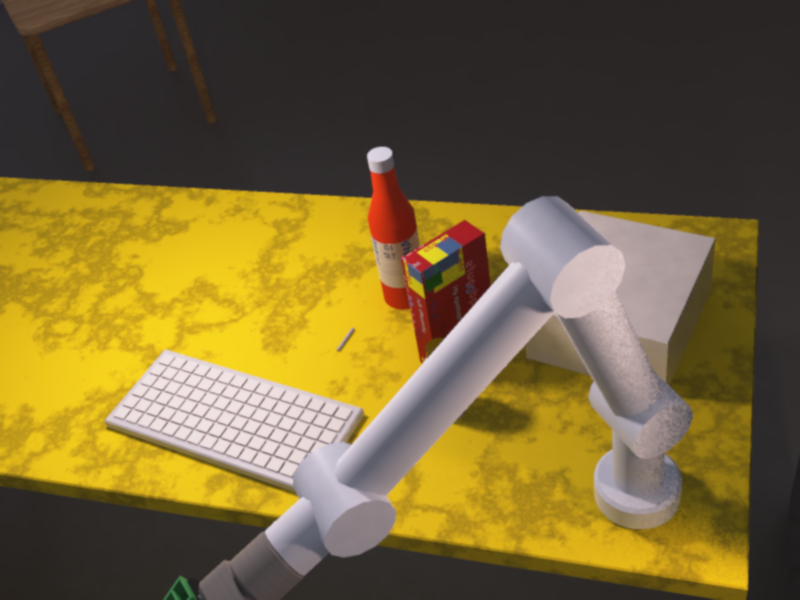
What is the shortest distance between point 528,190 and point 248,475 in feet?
5.08

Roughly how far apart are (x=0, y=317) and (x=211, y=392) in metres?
0.40

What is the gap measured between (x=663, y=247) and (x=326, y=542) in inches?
23.42

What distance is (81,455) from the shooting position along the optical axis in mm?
1242

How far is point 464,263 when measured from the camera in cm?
117.2

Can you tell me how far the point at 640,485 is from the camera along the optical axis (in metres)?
1.03

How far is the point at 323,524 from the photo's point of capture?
2.846 feet

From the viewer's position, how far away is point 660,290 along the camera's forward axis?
1182 millimetres

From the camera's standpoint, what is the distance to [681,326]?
3.835 ft

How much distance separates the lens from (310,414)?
1.22m

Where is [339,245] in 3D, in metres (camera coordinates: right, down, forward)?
(-0.087, -0.079, 1.465)

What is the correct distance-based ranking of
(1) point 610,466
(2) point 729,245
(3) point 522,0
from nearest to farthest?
(1) point 610,466
(2) point 729,245
(3) point 522,0

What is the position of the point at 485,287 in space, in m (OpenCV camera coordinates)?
(0.103, -0.015, 1.220)

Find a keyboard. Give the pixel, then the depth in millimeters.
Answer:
(231, 417), 1230 millimeters

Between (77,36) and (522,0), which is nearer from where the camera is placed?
(522,0)

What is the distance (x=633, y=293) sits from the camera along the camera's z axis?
46.63 inches

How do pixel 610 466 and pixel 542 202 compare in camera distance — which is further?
pixel 610 466

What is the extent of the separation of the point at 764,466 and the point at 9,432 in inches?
51.72
